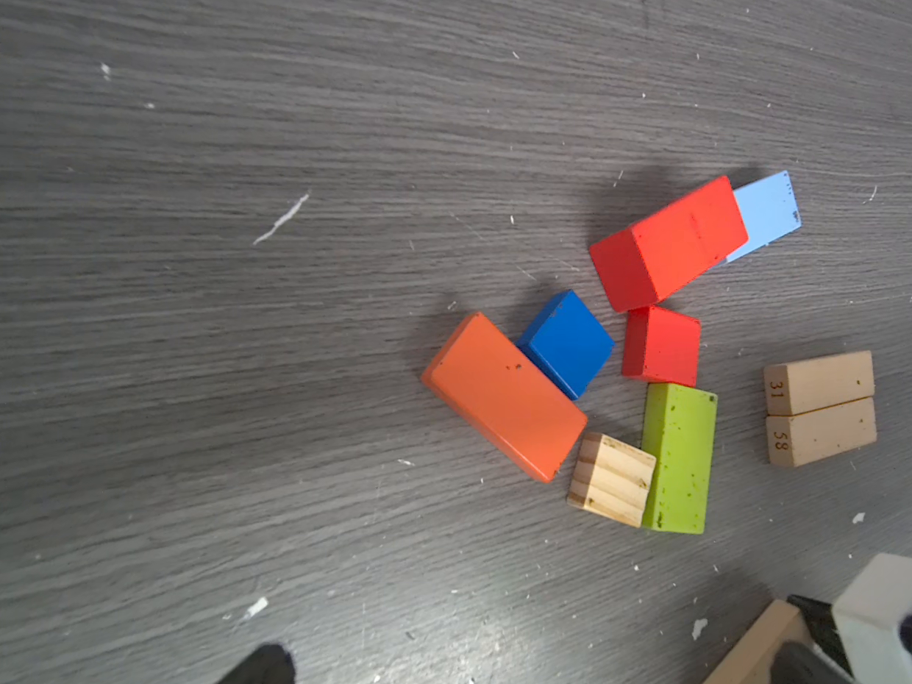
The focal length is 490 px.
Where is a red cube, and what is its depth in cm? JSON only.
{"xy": [660, 346], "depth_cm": 21.3}
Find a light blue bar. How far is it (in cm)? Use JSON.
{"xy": [766, 209], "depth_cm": 24.4}
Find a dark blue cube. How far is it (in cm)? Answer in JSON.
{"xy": [568, 342], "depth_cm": 19.2}
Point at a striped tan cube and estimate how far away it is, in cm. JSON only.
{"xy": [612, 478], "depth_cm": 20.2}
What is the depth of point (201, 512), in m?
0.149
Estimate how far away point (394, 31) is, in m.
0.178
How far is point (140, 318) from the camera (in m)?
0.143
